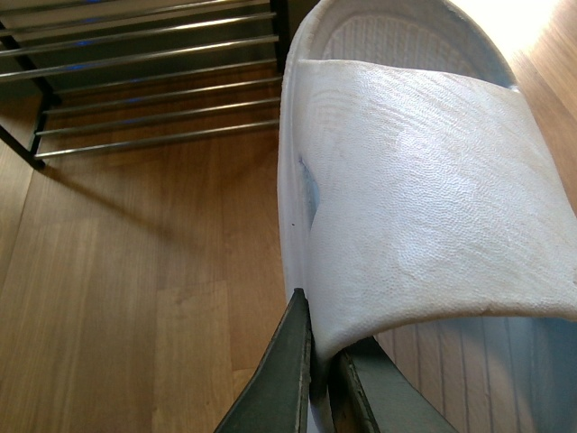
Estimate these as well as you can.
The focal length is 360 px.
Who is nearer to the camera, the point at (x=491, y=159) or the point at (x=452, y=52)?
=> point at (x=491, y=159)
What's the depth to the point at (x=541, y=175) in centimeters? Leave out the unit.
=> 9.2
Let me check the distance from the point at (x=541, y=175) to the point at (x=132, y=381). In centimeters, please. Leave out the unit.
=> 51.8
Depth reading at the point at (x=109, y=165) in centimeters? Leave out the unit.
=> 65.4
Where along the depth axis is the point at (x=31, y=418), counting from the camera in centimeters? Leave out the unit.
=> 45.7
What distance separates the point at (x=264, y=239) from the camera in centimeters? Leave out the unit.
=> 56.7
